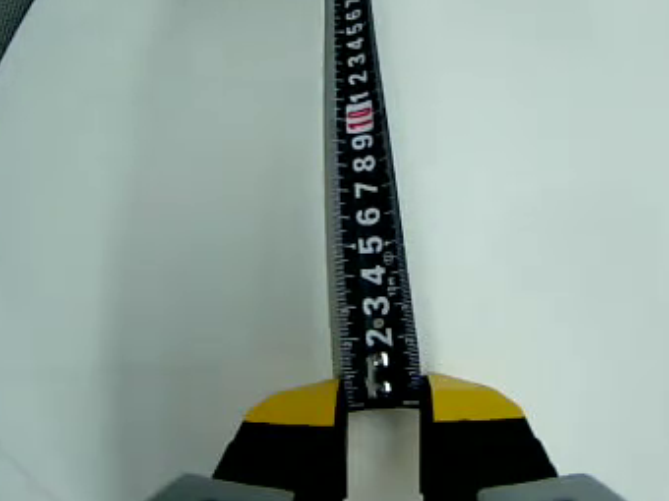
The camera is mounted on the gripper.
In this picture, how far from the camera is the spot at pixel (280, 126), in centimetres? 16.5 centimetres
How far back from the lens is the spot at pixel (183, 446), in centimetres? 13.4 centimetres
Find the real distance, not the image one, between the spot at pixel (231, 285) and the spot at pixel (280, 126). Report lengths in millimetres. 67 millimetres
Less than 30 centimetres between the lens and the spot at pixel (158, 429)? yes
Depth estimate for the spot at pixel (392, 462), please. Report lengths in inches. 5.0 inches
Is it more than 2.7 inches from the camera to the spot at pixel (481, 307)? yes
